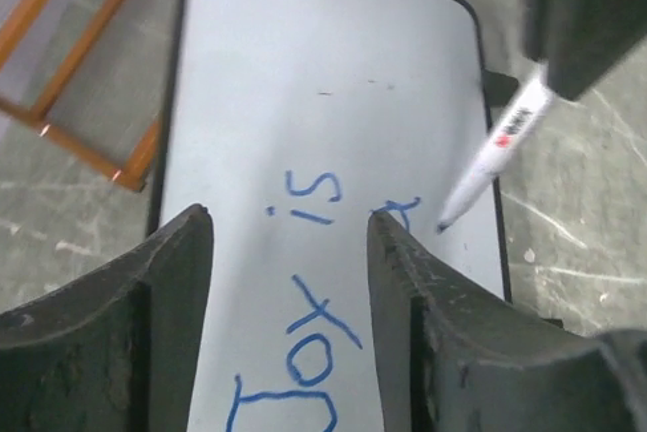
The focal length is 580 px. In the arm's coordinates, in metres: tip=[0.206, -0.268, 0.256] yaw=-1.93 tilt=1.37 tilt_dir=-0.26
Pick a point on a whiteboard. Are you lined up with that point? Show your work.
Whiteboard: at (328, 113)
Spot straight below the gripper: (474, 345)
Error right in the image: about -0.041 m
Error up in the image: about 0.104 m
Image right, in the arm's axes = (cos(yaw), sin(yaw)) = (cos(-1.93), sin(-1.93)) = (-0.352, -0.936)
Image up, in the arm's axes = (-sin(yaw), cos(yaw)) = (0.936, -0.352)
Move = error right * image right + error up * image up = -0.041 * (-0.352, -0.936) + 0.104 * (0.936, -0.352) = (0.112, 0.002) m
New position = tip + move = (0.206, -0.268) + (0.112, 0.002) = (0.318, -0.266) m
Length of the move = sqrt(0.112^2 + 0.002^2) = 0.112 m
Lined up (within 0.02 m)? 0.112 >= 0.02, so no
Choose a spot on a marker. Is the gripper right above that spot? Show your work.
Marker: at (532, 101)
Spot straight below the gripper: (474, 345)
Error right in the image: about 0.061 m
Error up in the image: about 0.041 m
Image right, in the arm's axes = (cos(yaw), sin(yaw)) = (cos(-1.93), sin(-1.93)) = (-0.352, -0.936)
Image up, in the arm's axes = (-sin(yaw), cos(yaw)) = (0.936, -0.352)
Move = error right * image right + error up * image up = 0.061 * (-0.352, -0.936) + 0.041 * (0.936, -0.352) = (0.017, -0.072) m
New position = tip + move = (0.206, -0.268) + (0.017, -0.072) = (0.223, -0.340) m
Length of the move = sqrt(0.017^2 + (-0.072)^2) = 0.074 m
Lined up (within 0.02 m)? 0.074 >= 0.02, so no
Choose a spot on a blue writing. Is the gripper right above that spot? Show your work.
Blue writing: at (407, 206)
Spot straight below the gripper: (474, 345)
Error right in the image: about -0.014 m
Error up in the image: about 0.062 m
Image right, in the arm's axes = (cos(yaw), sin(yaw)) = (cos(-1.93), sin(-1.93)) = (-0.352, -0.936)
Image up, in the arm's axes = (-sin(yaw), cos(yaw)) = (0.936, -0.352)
Move = error right * image right + error up * image up = -0.014 * (-0.352, -0.936) + 0.062 * (0.936, -0.352) = (0.063, -0.009) m
New position = tip + move = (0.206, -0.268) + (0.063, -0.009) = (0.269, -0.277) m
Length of the move = sqrt(0.063^2 + (-0.009)^2) = 0.064 m
Lined up (within 0.02 m)? 0.064 >= 0.02, so no
